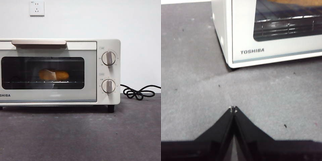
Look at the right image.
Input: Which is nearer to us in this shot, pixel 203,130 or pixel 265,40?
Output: pixel 203,130
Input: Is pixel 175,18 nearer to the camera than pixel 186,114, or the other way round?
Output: pixel 186,114
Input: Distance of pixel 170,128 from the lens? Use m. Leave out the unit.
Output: 0.201
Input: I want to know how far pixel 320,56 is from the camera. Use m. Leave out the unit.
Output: 0.339
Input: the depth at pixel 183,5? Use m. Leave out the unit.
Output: 0.586
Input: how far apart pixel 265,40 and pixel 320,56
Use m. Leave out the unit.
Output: 0.162
